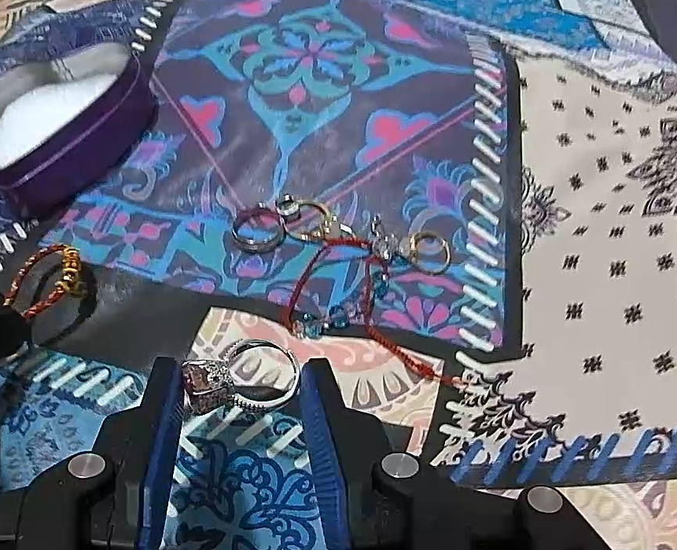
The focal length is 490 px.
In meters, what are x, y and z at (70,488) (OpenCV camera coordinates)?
(-0.041, 0.036, 0.064)

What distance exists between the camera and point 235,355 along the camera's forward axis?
0.161 m

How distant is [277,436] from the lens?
142 millimetres

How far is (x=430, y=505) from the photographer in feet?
0.235

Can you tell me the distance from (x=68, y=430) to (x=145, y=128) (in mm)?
154

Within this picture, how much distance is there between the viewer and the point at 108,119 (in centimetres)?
19.7

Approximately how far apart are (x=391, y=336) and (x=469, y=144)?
9.8 cm

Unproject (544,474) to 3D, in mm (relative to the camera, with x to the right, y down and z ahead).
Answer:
(58, 53, 115)

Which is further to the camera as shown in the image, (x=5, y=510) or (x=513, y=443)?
(x=513, y=443)

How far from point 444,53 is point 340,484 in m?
0.224

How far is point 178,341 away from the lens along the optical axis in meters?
0.162

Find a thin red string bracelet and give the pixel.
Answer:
(329, 286)

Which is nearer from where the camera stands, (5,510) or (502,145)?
(5,510)

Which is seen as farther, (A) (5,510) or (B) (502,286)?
(B) (502,286)

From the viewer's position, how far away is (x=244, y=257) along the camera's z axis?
0.189 m

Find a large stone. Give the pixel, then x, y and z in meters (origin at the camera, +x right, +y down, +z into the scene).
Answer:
[243,376], at (-0.031, 0.034, 0.156)

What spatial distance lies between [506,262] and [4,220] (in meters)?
0.230

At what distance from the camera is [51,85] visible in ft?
0.715

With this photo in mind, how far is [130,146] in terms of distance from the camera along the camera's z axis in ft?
0.714
